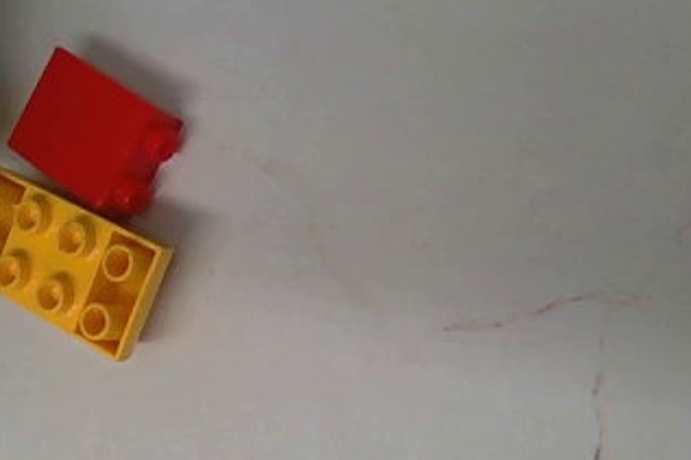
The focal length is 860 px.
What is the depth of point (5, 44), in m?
0.260
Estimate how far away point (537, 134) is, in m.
0.195
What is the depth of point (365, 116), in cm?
21.2
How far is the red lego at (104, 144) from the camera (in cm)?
24.5
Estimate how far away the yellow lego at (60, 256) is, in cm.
22.3
